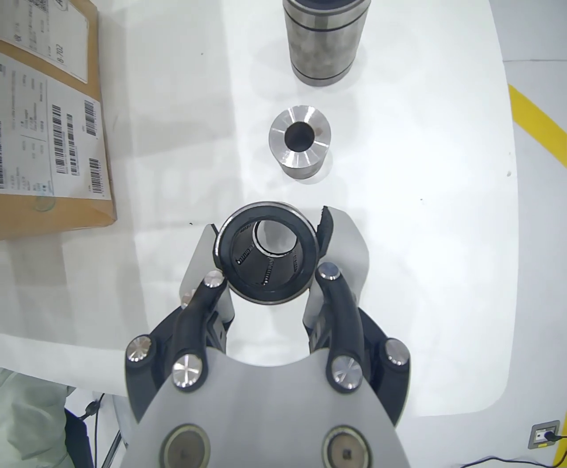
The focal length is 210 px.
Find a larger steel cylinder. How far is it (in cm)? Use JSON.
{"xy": [325, 40], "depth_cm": 11.8}
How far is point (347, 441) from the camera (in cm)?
4.5
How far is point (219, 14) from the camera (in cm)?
17.8
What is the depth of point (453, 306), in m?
0.16
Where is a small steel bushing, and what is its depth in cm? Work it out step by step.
Position in the image: (300, 142)
Opposite edges: (273, 155), (329, 127)
Apparent size = √((329 − 273)² + (155 − 127)²) = 63 px
True size ≈ 3.7 cm
Depth = focal length × true size ÷ apparent size = 210 × 3.7 ÷ 63 = 12.3 cm
